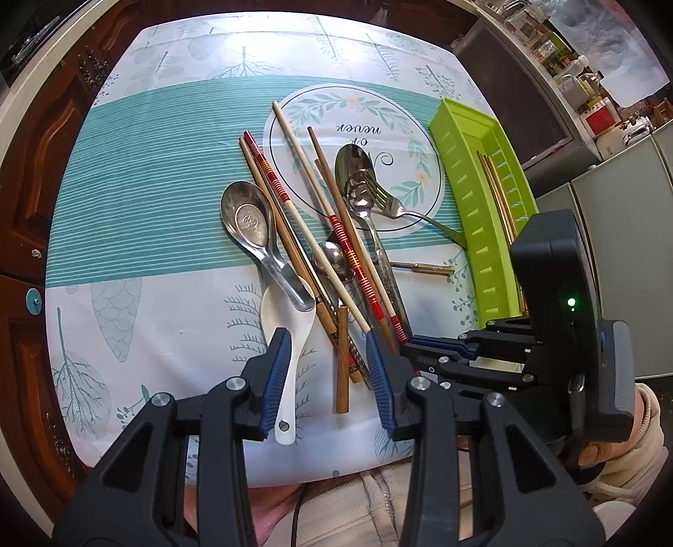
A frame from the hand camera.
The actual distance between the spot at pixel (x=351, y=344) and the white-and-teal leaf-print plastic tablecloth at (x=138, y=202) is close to 220 mm.
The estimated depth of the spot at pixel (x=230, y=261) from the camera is 191 mm.
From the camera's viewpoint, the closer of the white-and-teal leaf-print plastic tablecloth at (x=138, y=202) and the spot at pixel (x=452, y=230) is the white-and-teal leaf-print plastic tablecloth at (x=138, y=202).
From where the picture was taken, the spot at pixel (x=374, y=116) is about 266 mm away.
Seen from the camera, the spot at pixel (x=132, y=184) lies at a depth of 180 mm.
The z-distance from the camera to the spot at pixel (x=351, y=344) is 195 mm.
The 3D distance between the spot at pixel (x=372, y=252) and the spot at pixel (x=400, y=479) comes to 223 mm.
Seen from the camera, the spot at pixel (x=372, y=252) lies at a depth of 223 mm.
